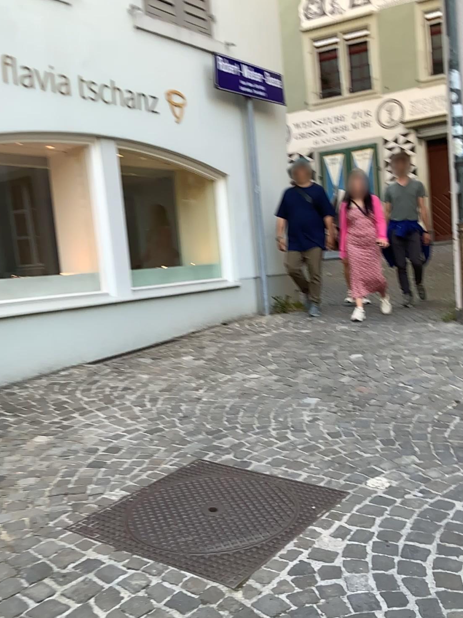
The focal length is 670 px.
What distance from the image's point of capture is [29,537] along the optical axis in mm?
2519

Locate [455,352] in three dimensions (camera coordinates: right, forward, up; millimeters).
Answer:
(1660, 4890, -323)

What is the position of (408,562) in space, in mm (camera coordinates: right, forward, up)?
(584, 2165, -836)

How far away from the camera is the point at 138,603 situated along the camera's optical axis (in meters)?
2.06

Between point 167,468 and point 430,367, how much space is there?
219 centimetres

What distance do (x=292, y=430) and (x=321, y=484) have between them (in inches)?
28.5

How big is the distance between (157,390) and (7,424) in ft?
3.34

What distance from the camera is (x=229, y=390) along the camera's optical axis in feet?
14.6

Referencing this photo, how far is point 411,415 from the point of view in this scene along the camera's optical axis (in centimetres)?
365

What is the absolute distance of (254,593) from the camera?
2.06 meters

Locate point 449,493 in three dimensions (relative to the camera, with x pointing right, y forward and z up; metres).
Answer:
(0.88, 2.65, -0.75)

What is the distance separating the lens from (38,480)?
10.0ft

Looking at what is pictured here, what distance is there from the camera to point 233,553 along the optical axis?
231 cm

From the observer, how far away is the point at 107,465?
3217 mm

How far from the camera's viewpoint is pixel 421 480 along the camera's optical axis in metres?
2.79
